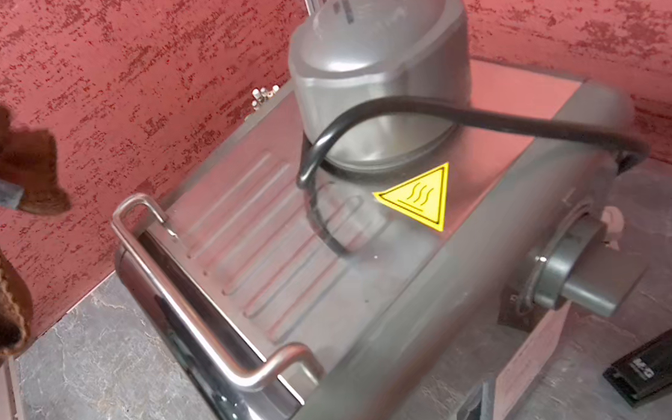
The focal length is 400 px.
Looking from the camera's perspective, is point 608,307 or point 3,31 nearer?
point 608,307

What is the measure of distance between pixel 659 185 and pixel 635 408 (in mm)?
220

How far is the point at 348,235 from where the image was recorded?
17.1 centimetres

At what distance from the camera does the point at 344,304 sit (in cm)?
15.2

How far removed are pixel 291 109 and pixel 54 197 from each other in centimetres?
13.2

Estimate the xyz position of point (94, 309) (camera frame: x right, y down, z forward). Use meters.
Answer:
(-0.369, 0.141, 0.550)

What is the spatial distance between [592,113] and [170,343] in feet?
0.640

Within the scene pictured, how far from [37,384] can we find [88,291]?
0.592 feet

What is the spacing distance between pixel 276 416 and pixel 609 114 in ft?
0.558

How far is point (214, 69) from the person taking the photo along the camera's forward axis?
648 millimetres

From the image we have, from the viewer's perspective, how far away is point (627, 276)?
17.9cm

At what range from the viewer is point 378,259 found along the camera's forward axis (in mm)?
161

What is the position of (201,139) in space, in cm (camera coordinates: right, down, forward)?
(-23.6, -11.4, 68.2)

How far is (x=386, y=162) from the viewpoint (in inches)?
7.24

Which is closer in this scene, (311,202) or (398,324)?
(398,324)

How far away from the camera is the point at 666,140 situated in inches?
19.39

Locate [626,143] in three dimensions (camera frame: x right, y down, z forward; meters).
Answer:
(0.109, -0.022, 0.183)

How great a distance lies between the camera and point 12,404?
47.7 centimetres

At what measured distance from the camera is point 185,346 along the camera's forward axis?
15.2 centimetres

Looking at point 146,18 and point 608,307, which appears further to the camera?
point 146,18

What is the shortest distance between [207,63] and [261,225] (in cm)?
53.0

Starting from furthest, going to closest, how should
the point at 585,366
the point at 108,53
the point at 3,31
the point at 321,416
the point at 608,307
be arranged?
the point at 108,53, the point at 3,31, the point at 585,366, the point at 608,307, the point at 321,416

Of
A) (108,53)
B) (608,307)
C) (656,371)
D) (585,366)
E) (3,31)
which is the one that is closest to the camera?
(608,307)
